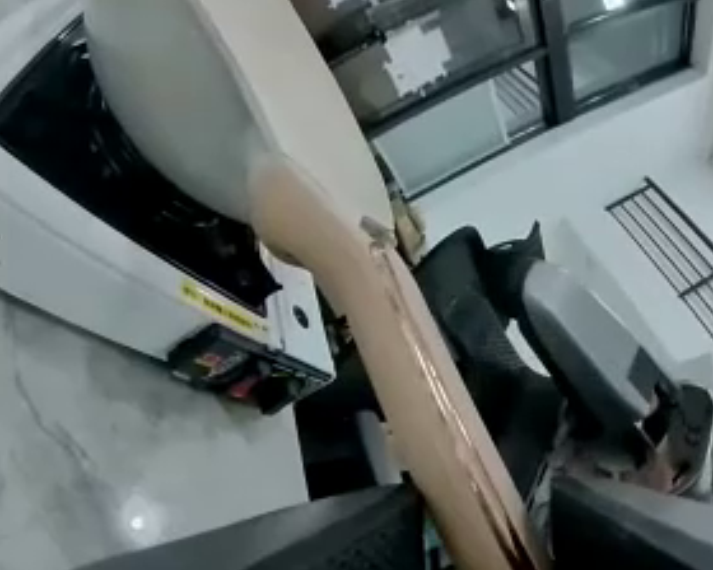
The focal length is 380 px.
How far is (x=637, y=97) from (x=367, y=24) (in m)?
2.92

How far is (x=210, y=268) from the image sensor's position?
0.931ft

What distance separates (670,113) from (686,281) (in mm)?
1994

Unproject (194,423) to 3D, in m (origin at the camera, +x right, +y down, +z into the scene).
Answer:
(-0.123, 0.100, 0.285)

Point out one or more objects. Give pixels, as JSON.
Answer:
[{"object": "handle", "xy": [449, 410]}, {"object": "pan", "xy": [194, 3]}]

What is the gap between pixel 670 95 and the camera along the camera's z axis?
9.756 feet

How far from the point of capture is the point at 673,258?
3.33 meters

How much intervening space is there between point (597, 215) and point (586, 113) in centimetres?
134.7

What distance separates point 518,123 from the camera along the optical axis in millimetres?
3576

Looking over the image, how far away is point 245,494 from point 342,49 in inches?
123.70

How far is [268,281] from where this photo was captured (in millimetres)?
291

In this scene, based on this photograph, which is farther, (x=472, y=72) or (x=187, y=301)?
(x=472, y=72)

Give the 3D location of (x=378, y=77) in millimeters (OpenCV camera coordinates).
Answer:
(102, -1679, 2971)

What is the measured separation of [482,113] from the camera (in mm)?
3421

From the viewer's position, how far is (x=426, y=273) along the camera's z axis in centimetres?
72.2

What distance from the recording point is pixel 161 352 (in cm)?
26.2

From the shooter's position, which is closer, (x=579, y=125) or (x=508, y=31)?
(x=508, y=31)
